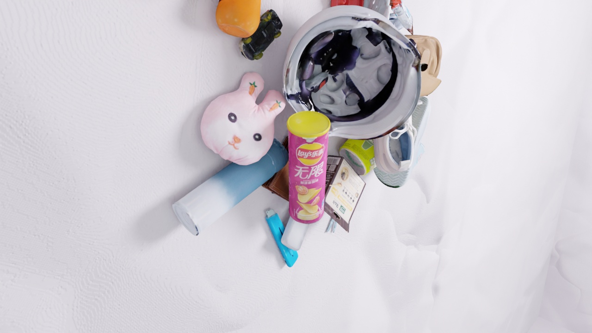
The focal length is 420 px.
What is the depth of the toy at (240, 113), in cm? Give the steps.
Edges: (278, 91), (221, 157)
Real size across the view ~ 14.4 cm
Size in the image = sqrt((278 - 221)**2 + (157 - 91)**2) = 87 px
Distance = focal length * real size / size in the image = 420 * 14.4 / 87 = 69.5 cm
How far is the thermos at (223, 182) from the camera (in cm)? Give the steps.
Edges: (180, 222), (281, 143)
Real size across the view ~ 21.8 cm
Size in the image = sqrt((281 - 180)**2 + (222 - 143)**2) = 128 px
Distance = focal length * real size / size in the image = 420 * 21.8 / 128 = 71.5 cm
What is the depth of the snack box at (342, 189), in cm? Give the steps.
Edges: (346, 161), (342, 227)
Real size across the view ~ 14.2 cm
Size in the image = sqrt((346 - 342)**2 + (227 - 161)**2) = 66 px
Distance = focal length * real size / size in the image = 420 * 14.2 / 66 = 90.4 cm
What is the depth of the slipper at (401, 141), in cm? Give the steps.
Edges: (428, 99), (378, 179)
Real size across the view ~ 23.2 cm
Size in the image = sqrt((428 - 378)**2 + (179 - 99)**2) = 94 px
Distance = focal length * real size / size in the image = 420 * 23.2 / 94 = 103.7 cm
